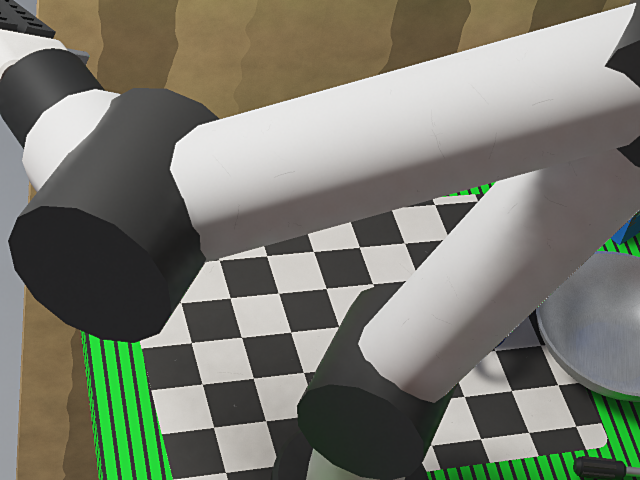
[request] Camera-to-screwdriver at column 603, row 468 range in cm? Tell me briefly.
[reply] Its depth is about 131.2 cm.
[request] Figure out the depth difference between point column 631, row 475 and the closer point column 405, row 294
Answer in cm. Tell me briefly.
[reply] Something like 26.3 cm.
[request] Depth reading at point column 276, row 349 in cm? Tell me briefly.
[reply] I'd estimate 135.9 cm.
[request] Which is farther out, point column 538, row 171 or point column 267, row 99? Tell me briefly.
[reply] Farther: point column 267, row 99
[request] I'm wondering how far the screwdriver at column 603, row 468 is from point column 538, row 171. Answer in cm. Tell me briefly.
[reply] My estimate is 45.9 cm.
